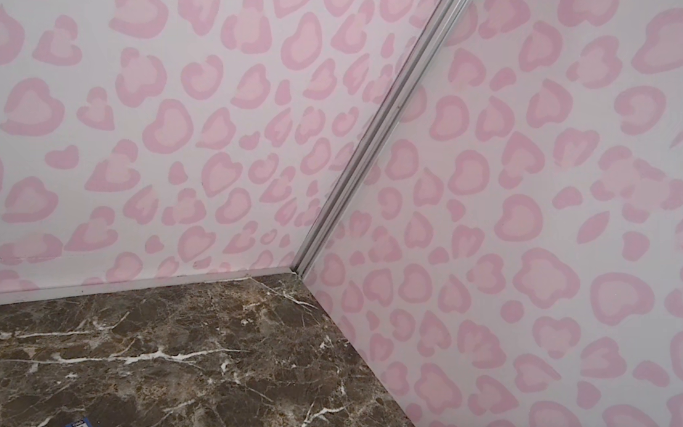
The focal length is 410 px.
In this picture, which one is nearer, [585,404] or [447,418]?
[585,404]

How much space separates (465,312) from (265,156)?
428 millimetres

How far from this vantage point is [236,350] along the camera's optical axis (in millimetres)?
619

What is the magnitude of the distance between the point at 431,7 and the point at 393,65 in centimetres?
9.8

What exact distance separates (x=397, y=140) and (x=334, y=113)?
5.78 inches

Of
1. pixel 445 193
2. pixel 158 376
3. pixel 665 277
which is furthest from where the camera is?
pixel 445 193

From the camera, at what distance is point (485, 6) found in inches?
29.62

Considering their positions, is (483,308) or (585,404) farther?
(483,308)

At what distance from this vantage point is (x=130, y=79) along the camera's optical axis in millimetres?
483

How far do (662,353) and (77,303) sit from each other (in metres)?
0.80

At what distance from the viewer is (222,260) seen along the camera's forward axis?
769 mm

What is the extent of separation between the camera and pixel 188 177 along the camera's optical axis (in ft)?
2.00

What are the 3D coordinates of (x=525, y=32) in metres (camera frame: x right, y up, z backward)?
(0.274, 0.250, -0.716)

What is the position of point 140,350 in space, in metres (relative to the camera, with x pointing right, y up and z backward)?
(-0.279, -0.177, -0.525)

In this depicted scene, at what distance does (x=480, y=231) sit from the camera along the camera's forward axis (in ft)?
2.42

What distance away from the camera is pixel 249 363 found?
2.022 ft

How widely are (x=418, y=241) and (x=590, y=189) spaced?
0.27 m

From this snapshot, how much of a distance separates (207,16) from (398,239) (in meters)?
0.49

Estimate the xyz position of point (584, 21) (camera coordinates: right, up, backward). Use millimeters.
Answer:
(335, 245, -674)

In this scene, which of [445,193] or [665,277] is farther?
[445,193]

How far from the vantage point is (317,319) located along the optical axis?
0.81 metres

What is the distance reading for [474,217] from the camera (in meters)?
0.74

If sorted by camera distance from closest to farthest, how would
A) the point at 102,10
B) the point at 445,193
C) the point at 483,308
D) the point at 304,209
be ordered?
1. the point at 102,10
2. the point at 483,308
3. the point at 445,193
4. the point at 304,209
